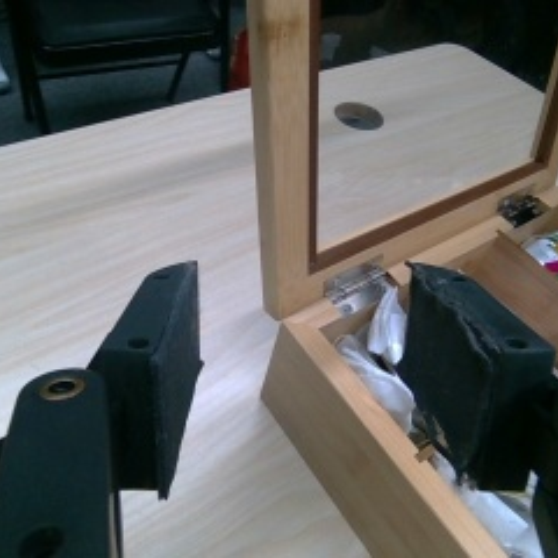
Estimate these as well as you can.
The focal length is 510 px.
With the lid at 417,133 as the fixed target, is the metal hinge at 356,287 moved down or up in the image?
=> Up.
Give the horizontal direction the lid at 417,133 has to move in to be centred in the image.
=> Left.
Hey, can you tell me if the metal hinge at 356,287 is narrower than 0.03 metres? Return a boolean.
=> True
